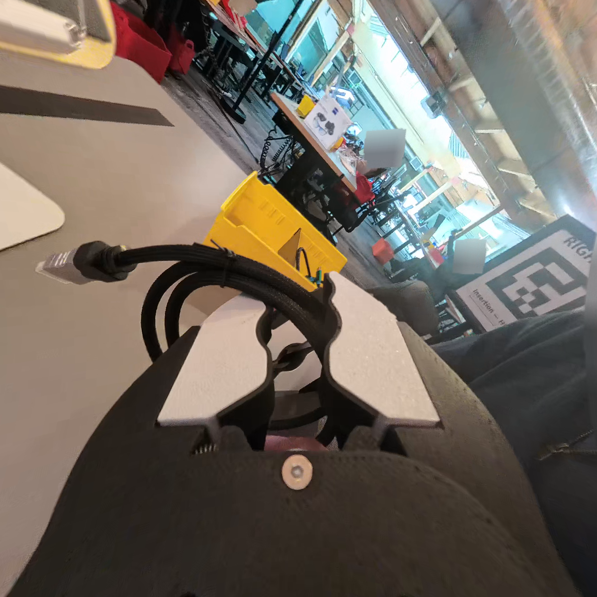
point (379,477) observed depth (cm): 5
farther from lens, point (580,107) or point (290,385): point (580,107)
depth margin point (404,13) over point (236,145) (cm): 180
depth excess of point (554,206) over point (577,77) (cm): 115
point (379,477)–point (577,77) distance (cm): 453
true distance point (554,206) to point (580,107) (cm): 148
